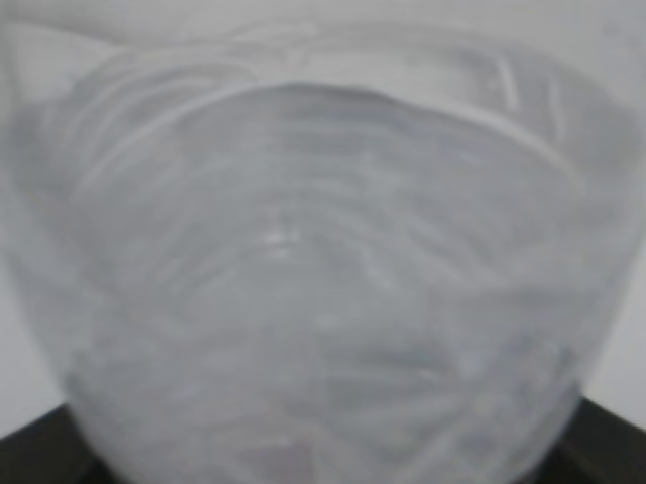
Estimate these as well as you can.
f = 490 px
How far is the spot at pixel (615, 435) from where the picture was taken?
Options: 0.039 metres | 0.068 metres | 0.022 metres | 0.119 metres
0.068 metres
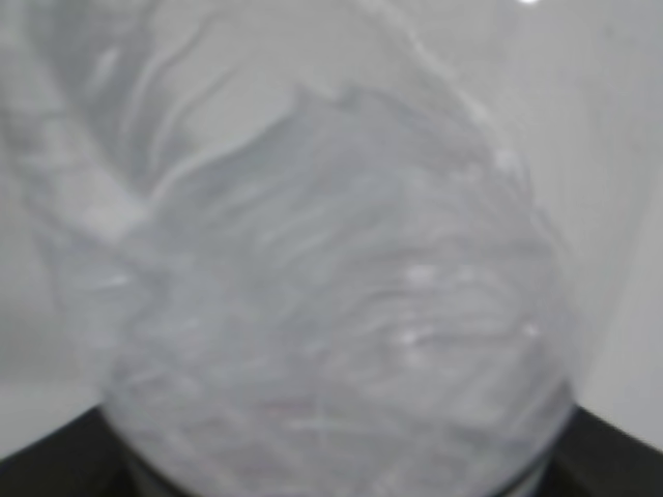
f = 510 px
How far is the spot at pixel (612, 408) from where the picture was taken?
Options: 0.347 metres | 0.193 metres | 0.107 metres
0.347 metres
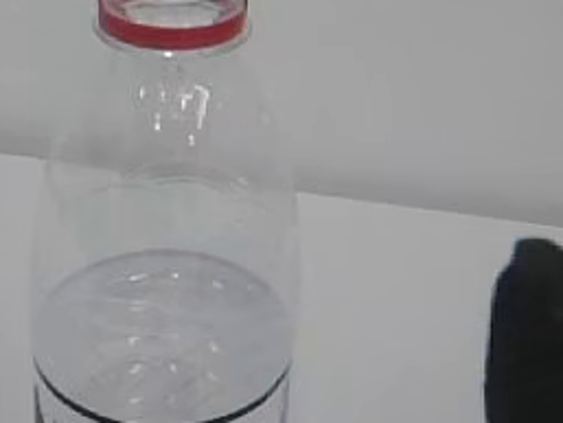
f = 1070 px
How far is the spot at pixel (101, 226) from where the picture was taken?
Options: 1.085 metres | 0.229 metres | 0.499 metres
0.229 metres
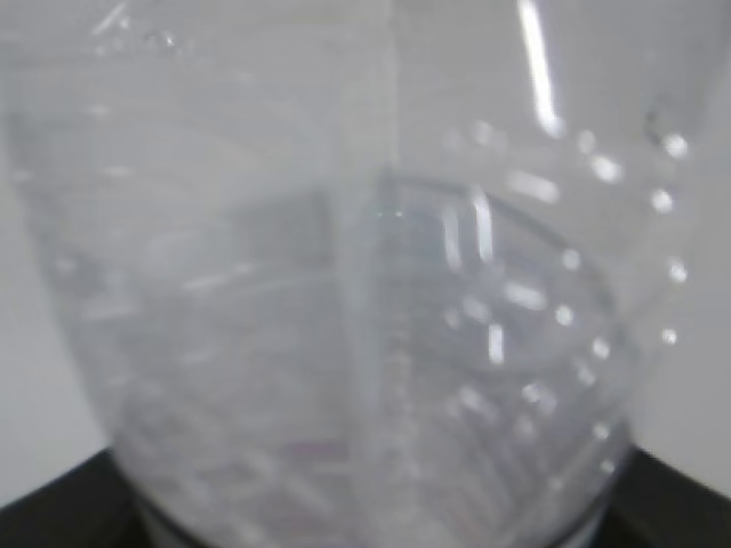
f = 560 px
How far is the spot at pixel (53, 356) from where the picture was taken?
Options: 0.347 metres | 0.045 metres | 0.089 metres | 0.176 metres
0.347 metres
